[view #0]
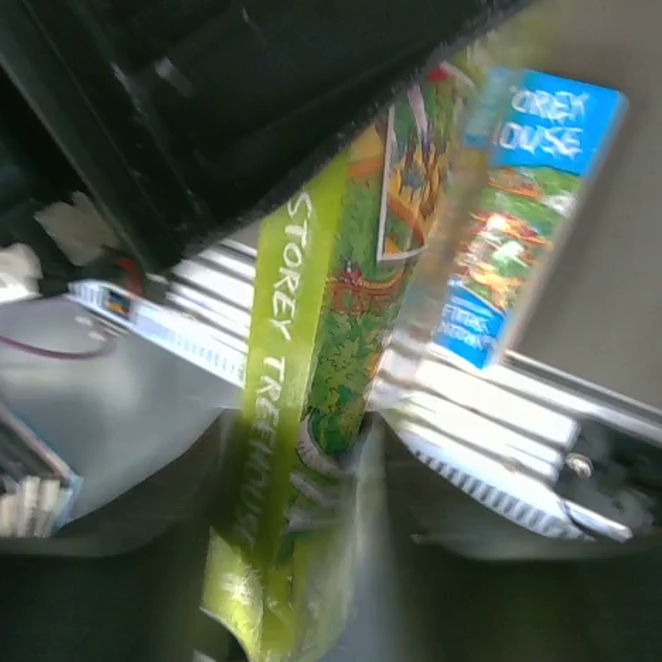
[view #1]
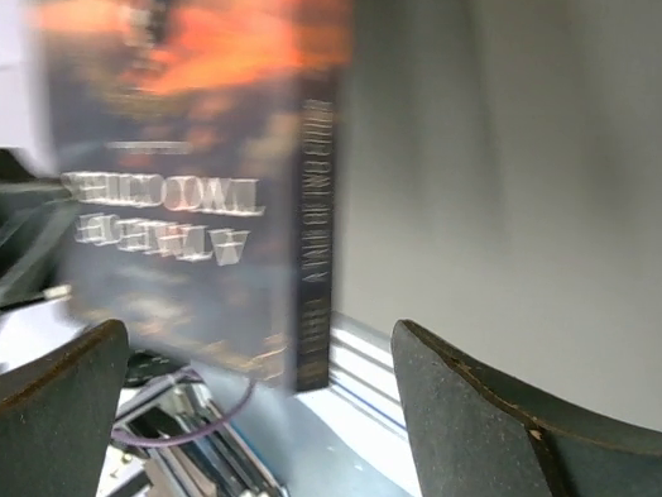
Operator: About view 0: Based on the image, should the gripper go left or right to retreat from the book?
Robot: Left.
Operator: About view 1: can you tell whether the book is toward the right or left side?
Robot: Left.
